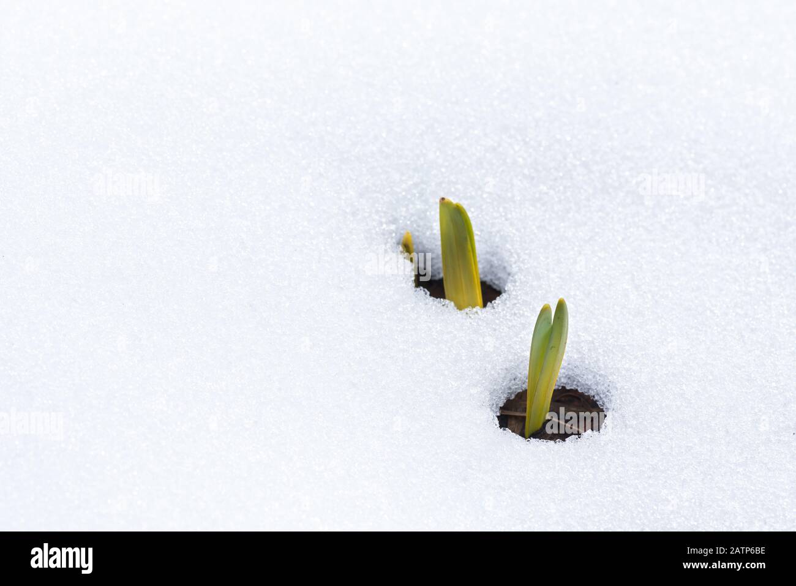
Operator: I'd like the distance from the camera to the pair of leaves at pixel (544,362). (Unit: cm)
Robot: approx. 52.2 centimetres
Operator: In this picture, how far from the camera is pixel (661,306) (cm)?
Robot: approx. 58.8 centimetres
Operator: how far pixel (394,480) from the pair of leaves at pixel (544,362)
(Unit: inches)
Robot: approx. 3.2 inches
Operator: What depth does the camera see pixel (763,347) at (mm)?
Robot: approx. 576 millimetres
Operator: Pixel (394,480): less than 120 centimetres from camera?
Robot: yes
